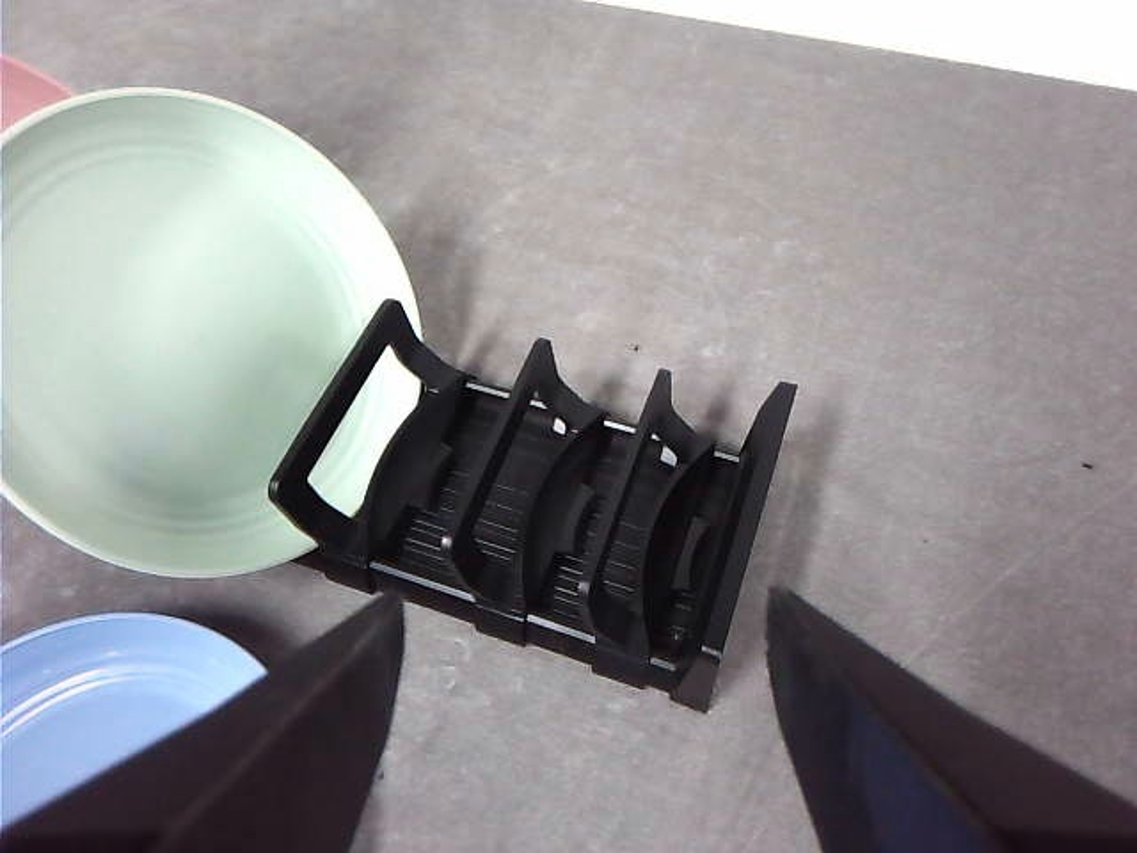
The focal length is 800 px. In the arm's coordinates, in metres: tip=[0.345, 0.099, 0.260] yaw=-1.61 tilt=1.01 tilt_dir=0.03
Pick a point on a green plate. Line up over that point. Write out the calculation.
Green plate: pixel (169, 327)
Going straight down, the gripper lands: below the image
Gap right in the image ~ -0.192 m
Gap up in the image ~ 0.188 m
Image right, in the arm's axes = (cos(yaw), sin(yaw)) = (cos(-1.61), sin(-1.61)) = (-0.039, -0.999)
Image up, in the arm's axes = (-sin(yaw), cos(yaw)) = (0.999, -0.039)
Move = gap right * image right + gap up * image up = -0.192 * (-0.039, -0.999) + 0.188 * (0.999, -0.039) = (0.195, 0.184) m
New position = tip + move = (0.345, 0.099) + (0.195, 0.184) = (0.540, 0.283) m
Length of the move = sqrt(0.195**2 + 0.184**2) = 0.268 m
Lined up already (within 0.02 m)? 0.268 >= 0.02, so no
